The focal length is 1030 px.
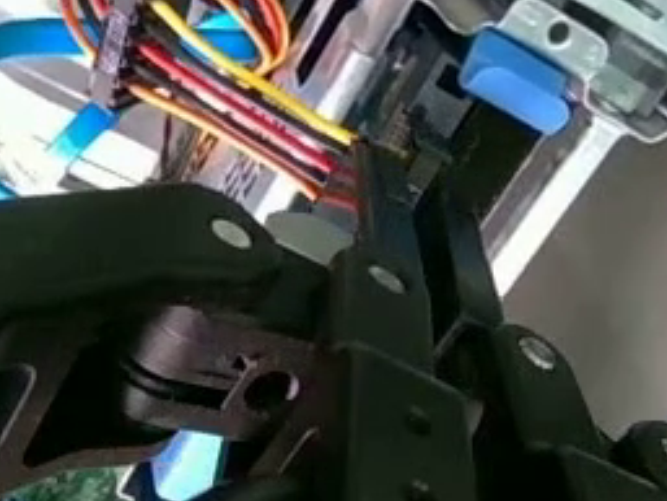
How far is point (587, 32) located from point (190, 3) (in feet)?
0.20

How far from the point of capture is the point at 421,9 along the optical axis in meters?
0.16

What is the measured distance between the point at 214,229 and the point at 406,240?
0.110ft

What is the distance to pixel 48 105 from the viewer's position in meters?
0.27

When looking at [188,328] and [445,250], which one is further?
[445,250]

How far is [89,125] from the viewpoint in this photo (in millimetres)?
246

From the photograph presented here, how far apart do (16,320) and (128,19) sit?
75mm

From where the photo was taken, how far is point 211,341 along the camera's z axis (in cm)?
11.0

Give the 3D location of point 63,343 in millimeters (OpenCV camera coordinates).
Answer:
(-25, 9, 94)

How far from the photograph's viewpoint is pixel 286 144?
0.16 m

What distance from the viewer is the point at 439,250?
0.489ft

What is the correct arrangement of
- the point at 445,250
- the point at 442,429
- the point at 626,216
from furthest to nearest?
the point at 626,216, the point at 445,250, the point at 442,429

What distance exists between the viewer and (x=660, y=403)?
0.21m

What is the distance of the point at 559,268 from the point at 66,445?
192mm

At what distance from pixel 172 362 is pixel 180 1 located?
0.07 meters

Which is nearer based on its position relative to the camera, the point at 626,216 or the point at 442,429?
the point at 442,429

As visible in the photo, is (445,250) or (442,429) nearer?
(442,429)

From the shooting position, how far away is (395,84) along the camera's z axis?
0.545 ft

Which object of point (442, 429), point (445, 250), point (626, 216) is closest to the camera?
point (442, 429)

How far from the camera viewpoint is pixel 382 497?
0.270 feet

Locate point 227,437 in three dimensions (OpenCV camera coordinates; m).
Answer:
(-0.012, 0.022, 0.118)

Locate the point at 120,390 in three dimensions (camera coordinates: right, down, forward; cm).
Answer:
(-2.3, 1.5, 11.0)
